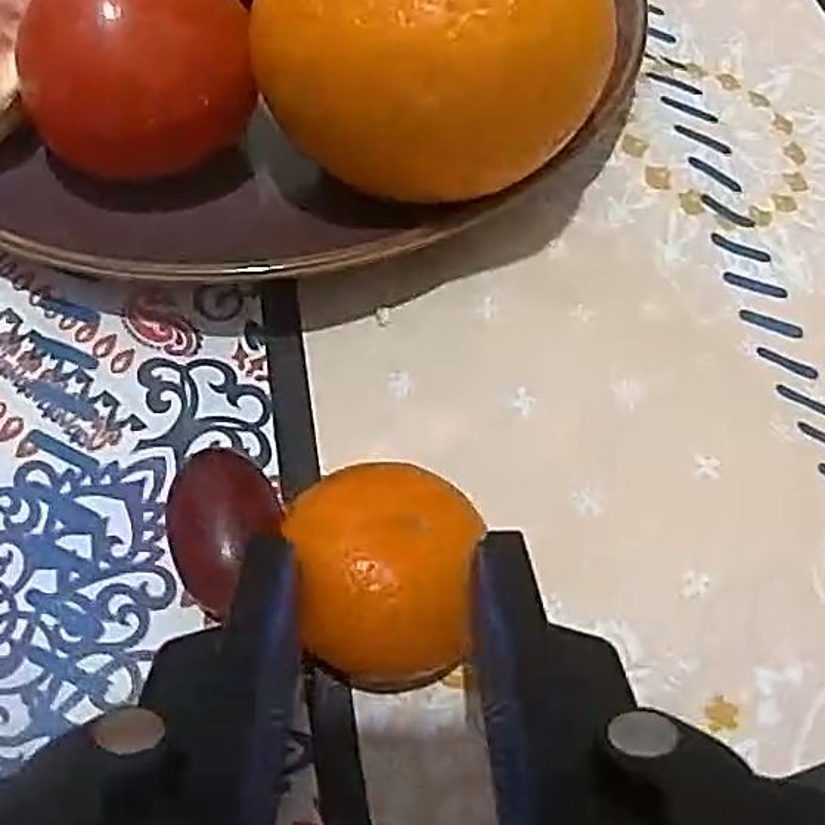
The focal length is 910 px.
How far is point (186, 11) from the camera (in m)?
0.157
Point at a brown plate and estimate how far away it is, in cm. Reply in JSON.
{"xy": [245, 214], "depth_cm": 17.6}
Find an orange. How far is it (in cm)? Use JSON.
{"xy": [434, 28], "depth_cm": 13.6}
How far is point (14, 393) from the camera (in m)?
0.158
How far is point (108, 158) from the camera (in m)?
0.162
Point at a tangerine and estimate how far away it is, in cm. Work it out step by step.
Pixel: (385, 540)
Edge pixels: (369, 462), (413, 684)
Apparent span = √((413 - 369)² + (684 - 462)²) = 226 px
True span ≈ 3.4 cm
Distance from the camera = focal length · true span / apparent span = 910 · 3.4 / 226 = 13.7 cm
